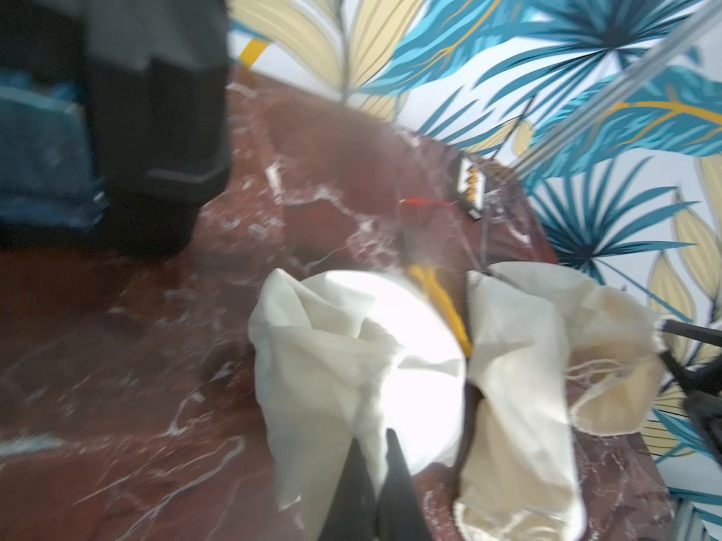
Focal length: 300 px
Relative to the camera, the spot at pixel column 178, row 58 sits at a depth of 12.3 cm.
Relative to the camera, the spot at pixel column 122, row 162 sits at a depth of 14.4 cm.
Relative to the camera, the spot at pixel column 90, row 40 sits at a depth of 10.8 cm.
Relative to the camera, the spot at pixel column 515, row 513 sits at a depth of 25.5 cm.
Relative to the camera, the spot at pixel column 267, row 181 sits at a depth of 33.4 cm.
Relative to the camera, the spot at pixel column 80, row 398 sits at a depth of 19.3 cm.
